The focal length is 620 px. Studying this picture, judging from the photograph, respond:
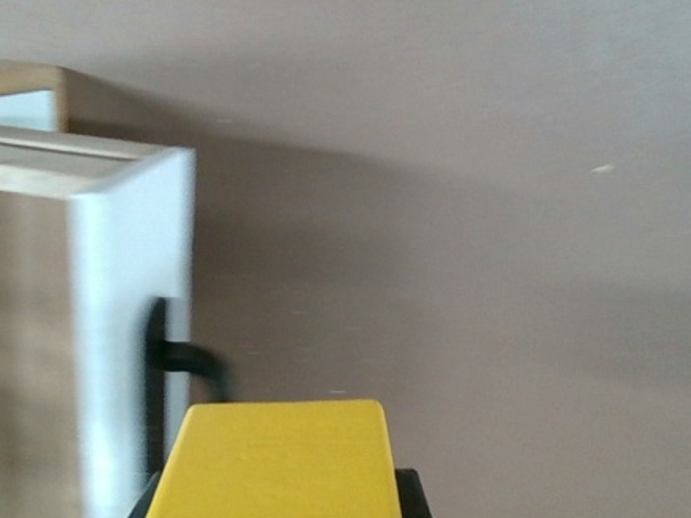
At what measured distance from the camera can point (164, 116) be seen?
1.212ft

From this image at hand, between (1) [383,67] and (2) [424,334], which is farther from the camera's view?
(2) [424,334]

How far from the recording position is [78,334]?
0.710ft

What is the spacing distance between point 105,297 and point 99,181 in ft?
0.131

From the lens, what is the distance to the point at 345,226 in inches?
14.88

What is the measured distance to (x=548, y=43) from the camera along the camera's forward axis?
1.081ft

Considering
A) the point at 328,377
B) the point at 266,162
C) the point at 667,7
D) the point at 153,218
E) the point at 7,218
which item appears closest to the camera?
the point at 7,218

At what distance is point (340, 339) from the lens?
15.90 inches

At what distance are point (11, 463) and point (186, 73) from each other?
22.8cm

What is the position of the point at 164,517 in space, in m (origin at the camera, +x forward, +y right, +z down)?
(0.117, -0.035, 0.050)

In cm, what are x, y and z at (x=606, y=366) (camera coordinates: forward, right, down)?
(38.5, 16.2, 6.7)

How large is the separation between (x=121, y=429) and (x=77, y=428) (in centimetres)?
1.7

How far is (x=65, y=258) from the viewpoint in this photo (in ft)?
0.684

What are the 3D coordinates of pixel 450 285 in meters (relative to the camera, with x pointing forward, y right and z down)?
(0.381, 0.064, 0.016)

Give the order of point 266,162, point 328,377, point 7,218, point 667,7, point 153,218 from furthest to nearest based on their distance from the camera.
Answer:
point 328,377 > point 266,162 > point 667,7 > point 153,218 > point 7,218

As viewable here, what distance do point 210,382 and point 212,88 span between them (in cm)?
18.1

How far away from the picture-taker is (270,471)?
5.09 inches

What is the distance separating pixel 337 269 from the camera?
15.27 inches

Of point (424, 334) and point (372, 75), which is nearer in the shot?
point (372, 75)

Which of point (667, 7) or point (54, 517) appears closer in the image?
point (54, 517)

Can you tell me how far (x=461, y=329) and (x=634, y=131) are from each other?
5.93 inches

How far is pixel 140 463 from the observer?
253 millimetres

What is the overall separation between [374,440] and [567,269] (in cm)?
26.2
